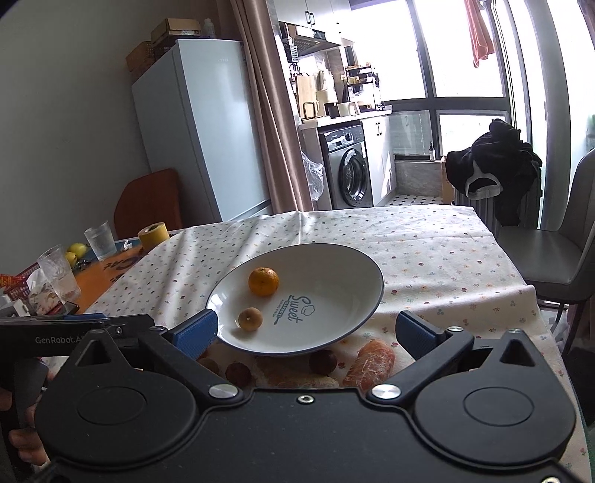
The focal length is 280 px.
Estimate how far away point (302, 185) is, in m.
1.489
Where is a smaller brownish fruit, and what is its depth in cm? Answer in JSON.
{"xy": [248, 318], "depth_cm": 29.4}
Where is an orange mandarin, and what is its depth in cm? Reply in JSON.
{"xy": [264, 281], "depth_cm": 34.9}
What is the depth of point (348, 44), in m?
2.283
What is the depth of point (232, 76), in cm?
109.9
